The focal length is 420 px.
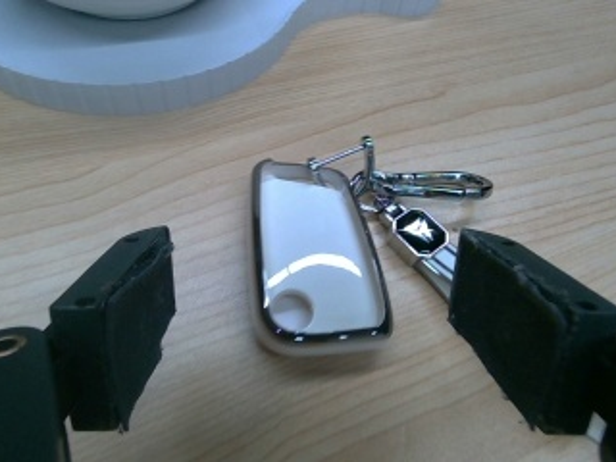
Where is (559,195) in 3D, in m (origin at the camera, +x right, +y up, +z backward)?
(0.102, 0.015, -0.179)

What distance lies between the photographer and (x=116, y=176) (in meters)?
0.152

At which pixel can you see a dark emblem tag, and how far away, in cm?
[418, 231], 15.0 cm

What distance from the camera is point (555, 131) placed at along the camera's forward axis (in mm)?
200

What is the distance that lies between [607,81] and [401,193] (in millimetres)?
152

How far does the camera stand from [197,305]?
0.131 metres

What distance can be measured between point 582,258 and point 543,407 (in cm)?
11.4

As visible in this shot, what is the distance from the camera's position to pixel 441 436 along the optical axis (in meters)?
0.123

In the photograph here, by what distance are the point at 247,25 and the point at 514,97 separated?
13.2 cm

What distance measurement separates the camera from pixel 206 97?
0.177m

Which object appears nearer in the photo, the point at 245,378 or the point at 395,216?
the point at 245,378

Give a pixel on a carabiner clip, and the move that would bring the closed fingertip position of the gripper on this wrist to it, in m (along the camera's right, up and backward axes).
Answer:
(428, 181), offset (0.046, 0.027, -0.052)

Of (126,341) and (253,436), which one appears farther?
(253,436)

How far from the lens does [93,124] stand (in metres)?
0.164

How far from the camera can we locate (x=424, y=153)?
18.1 centimetres

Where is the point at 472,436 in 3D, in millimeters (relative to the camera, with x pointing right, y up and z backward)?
(47, -59, -124)

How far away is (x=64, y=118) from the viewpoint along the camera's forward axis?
0.163 metres

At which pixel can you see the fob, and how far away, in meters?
[318, 255], 0.132 meters

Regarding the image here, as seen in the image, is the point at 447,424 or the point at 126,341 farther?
the point at 447,424

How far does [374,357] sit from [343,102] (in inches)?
4.47
